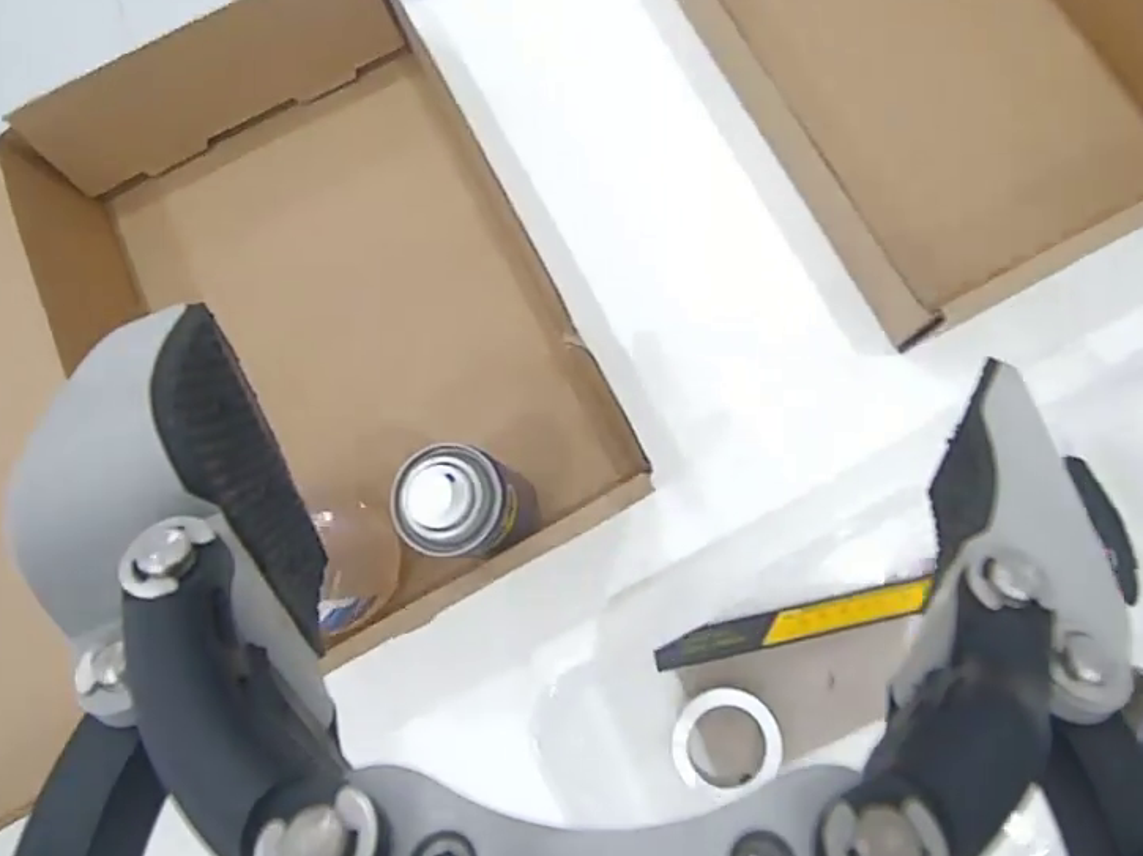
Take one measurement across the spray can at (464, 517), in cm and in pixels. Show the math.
Physical span ≈ 4.3 cm
Endpoints: (464, 445), (464, 558)
Span in the image = 558 - 445 = 113 px
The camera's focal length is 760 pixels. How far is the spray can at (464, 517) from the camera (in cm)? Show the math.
Depth = focal length * physical span / span in the image = 760 * 4.3 / 113 = 28.9 cm
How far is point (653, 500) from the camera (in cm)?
38.4
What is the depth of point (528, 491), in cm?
37.1
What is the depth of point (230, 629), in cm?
8.3
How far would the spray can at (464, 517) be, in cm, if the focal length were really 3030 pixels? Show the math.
Depth = focal length * physical span / span in the image = 3030 * 4.3 / 113 = 115.3 cm
